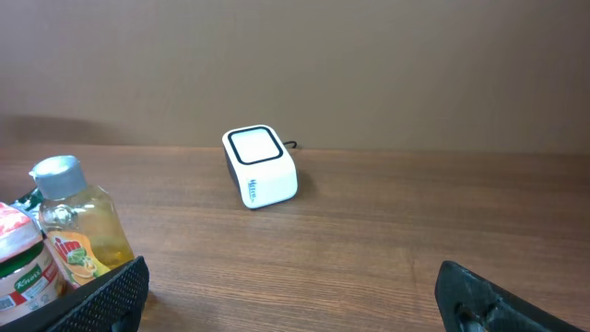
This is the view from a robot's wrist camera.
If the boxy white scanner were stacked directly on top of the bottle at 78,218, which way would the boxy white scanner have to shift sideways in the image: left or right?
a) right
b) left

b

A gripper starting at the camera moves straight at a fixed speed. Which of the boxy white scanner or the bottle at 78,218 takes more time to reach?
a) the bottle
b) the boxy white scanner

b

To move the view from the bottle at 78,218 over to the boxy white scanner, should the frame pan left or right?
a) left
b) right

b

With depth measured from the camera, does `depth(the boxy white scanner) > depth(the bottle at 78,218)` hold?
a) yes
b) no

a

